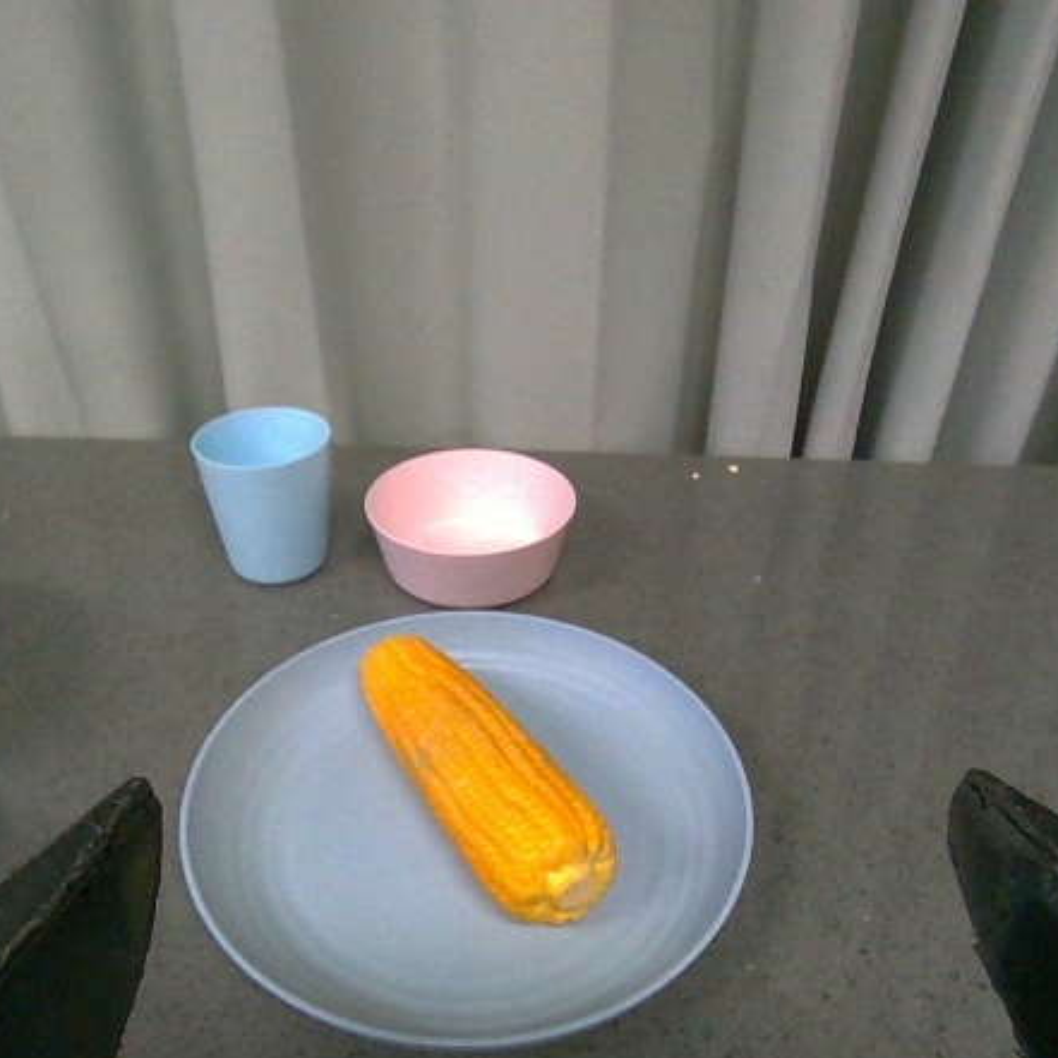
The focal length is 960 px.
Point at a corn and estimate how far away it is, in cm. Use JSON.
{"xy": [485, 776], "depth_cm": 35.9}
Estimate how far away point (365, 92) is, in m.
0.601
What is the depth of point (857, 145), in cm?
58.0
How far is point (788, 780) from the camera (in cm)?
42.6
